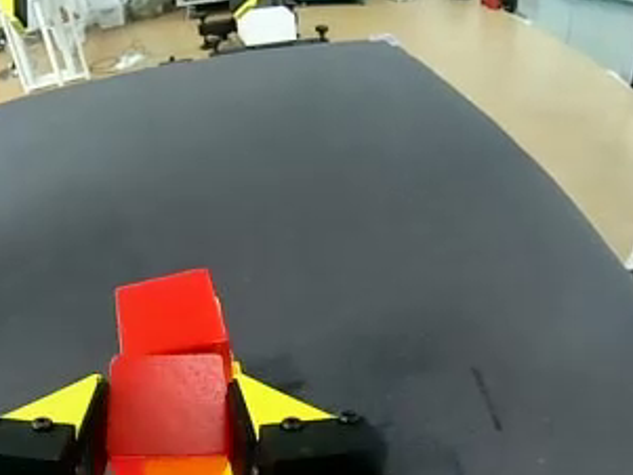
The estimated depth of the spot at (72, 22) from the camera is 256 centimetres.
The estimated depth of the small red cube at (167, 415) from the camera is 9 centimetres.
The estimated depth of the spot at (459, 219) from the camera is 34 centimetres.
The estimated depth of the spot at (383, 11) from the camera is 343 centimetres.
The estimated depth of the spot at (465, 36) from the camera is 302 centimetres.
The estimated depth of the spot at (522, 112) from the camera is 218 centimetres.
